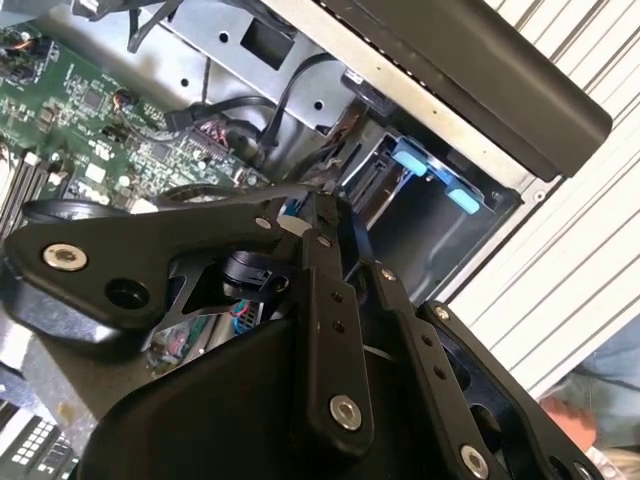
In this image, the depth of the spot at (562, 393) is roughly 26.0 in.
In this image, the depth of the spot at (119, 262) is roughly 2.9 in.
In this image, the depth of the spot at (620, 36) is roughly 11.8 in.
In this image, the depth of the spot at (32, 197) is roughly 12.2 in.
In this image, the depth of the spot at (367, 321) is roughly 4.3 in.
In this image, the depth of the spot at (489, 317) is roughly 15.8 in.
